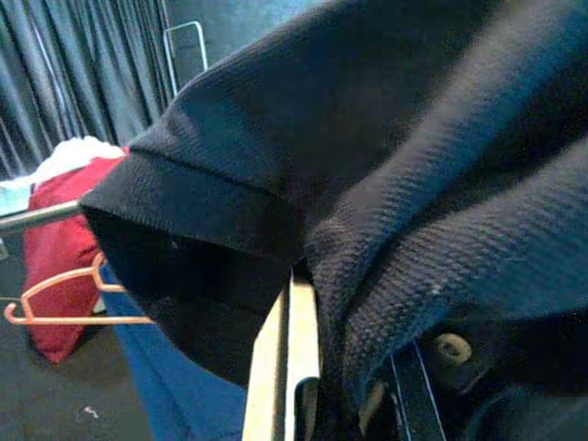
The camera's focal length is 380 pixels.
Query: How far does the camera sit from the spot at (408, 96) in inches? A rough figure will do. Spell it out.
Result: Four inches
Query: What's nearer the camera in this picture, the spot at (198, 179) or the spot at (429, 314)?
Result: The spot at (429, 314)
Query: How far off is the spot at (200, 221) from whoever took this picture in inches? A rough figure will do. Spell it out.
Result: Four inches
Query: I want to know how far the spot at (356, 324) is from the spot at (449, 186). (in inches) A rough figure will do. Spell it out.
Result: One inch
Query: What depth does the camera see the spot at (449, 186) at in inches? A rough figure will do. Spell it out.
Result: Three inches
Query: Give me the depth of the spot at (356, 324). (in inches) A rough figure will do. Spell it out.
Result: Three inches
Query: Say how far the spot at (200, 221) is from the spot at (429, 314). (in inches) A rough figure will do. Spell it out.
Result: Three inches
